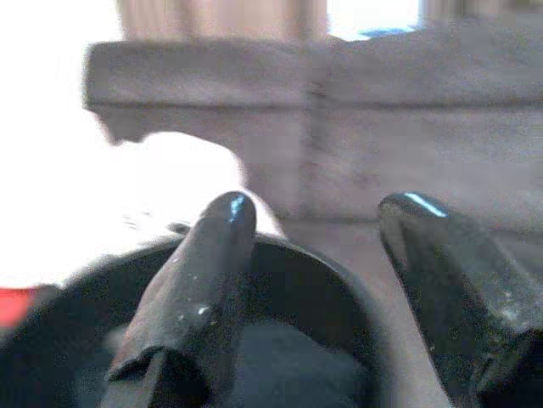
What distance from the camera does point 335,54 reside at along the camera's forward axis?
0.90 m

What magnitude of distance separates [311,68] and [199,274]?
37.09 inches

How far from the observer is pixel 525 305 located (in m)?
0.06

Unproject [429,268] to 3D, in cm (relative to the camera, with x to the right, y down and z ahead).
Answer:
(3.4, 1.5, 7.4)

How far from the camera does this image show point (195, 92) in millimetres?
970

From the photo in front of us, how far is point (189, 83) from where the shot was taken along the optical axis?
970 millimetres

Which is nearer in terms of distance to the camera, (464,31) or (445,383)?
(445,383)

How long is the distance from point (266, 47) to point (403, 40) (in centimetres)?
35.6

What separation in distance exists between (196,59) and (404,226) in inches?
38.90

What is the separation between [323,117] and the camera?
3.011 ft

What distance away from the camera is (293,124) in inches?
36.83

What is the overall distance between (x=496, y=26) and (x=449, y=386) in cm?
104.3

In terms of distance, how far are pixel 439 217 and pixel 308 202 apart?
858 millimetres

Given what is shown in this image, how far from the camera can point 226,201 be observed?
0.299 ft

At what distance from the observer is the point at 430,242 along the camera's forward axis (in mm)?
73

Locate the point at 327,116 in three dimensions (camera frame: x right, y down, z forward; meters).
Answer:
(0.149, -0.222, 0.915)

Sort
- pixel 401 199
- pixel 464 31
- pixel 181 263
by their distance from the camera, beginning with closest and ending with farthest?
pixel 181 263 < pixel 401 199 < pixel 464 31

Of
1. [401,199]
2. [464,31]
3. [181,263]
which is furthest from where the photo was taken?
[464,31]

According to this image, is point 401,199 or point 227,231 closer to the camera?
point 227,231

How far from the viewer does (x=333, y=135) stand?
2.978 feet

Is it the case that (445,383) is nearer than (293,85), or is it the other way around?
(445,383)

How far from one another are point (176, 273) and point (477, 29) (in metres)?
1.05

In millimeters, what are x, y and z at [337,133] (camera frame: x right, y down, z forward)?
(172, -177, 905)
